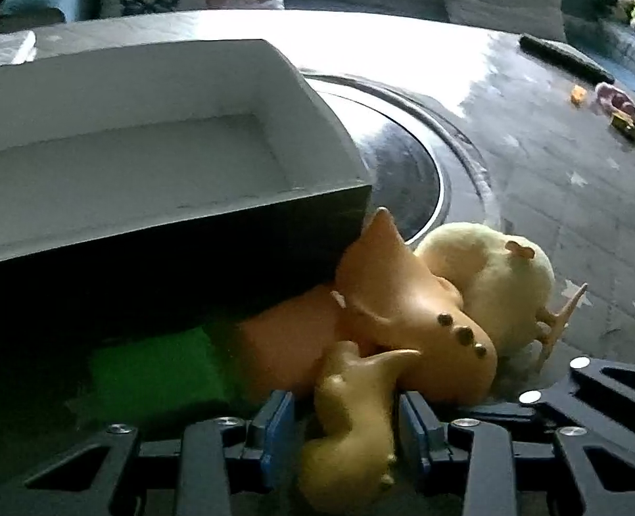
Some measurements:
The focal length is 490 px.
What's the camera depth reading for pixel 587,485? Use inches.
about 2.6 inches
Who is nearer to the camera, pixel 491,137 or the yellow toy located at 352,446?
the yellow toy located at 352,446
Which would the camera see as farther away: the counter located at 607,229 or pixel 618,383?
the counter located at 607,229
